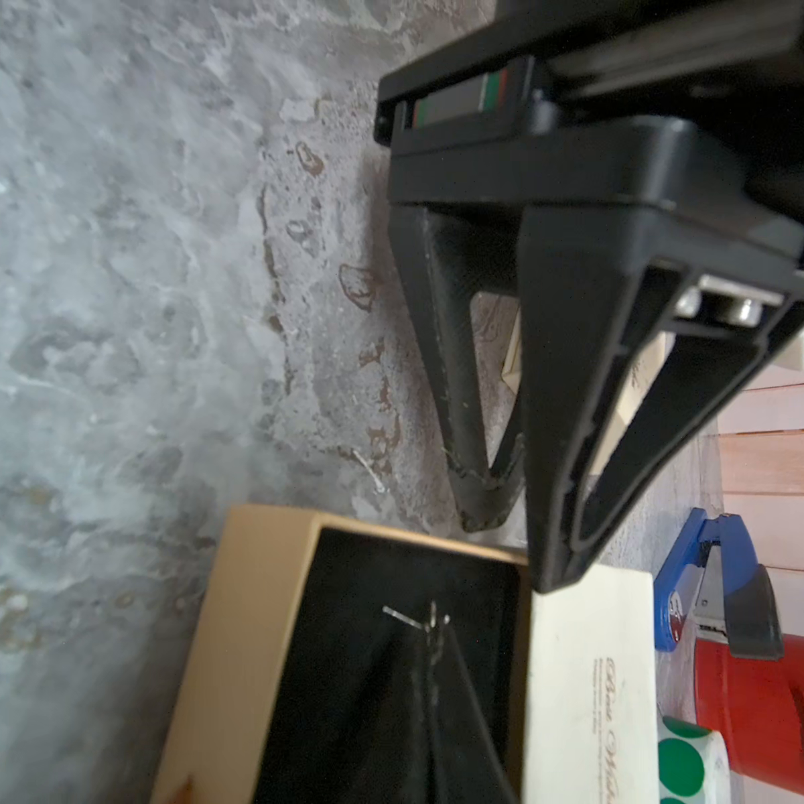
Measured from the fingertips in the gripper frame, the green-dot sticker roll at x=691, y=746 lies 13.9 centimetres to the right, 17.7 centimetres down and 7.6 centimetres forward.
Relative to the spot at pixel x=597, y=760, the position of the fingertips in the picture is higher.
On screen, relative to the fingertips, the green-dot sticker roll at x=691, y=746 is lower.
